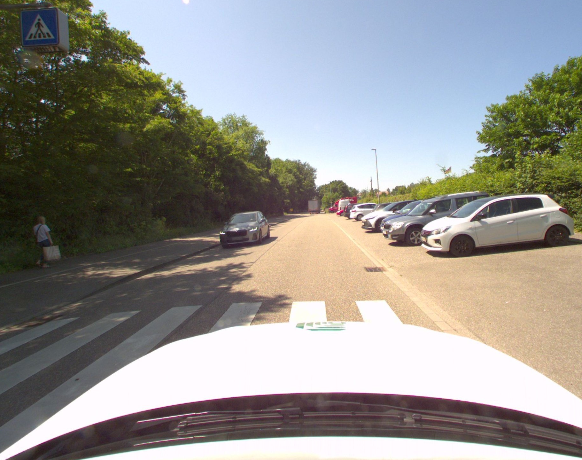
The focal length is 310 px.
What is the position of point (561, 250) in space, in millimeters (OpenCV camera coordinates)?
(6416, 484, 6902)

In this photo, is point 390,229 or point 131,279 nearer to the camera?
point 131,279

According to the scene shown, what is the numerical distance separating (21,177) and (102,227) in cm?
415

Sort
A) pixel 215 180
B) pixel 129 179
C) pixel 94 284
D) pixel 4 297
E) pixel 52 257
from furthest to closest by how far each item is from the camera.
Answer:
pixel 215 180
pixel 129 179
pixel 52 257
pixel 94 284
pixel 4 297

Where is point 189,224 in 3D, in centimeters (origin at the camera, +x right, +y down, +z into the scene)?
(-844, -55, 2690)

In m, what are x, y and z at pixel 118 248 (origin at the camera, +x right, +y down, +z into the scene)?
(-7.94, 0.78, 15.23)

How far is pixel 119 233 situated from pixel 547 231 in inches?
757

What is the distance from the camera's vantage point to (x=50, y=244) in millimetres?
10545

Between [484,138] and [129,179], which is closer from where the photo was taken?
[129,179]

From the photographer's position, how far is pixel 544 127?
18337 mm

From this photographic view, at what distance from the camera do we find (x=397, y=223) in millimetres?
10896

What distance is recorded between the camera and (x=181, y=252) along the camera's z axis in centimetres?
1299

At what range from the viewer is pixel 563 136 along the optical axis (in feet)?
55.9

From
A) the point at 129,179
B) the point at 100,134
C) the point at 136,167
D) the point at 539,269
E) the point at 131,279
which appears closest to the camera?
the point at 539,269

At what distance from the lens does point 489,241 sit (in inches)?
309

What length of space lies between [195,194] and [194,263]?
17042 millimetres

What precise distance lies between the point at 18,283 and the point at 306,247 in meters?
8.12

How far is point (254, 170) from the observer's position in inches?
1769

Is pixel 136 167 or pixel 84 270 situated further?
pixel 136 167

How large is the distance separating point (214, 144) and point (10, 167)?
2098 centimetres

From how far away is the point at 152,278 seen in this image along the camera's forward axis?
338 inches

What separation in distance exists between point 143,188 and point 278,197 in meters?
45.7

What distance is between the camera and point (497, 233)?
779 cm
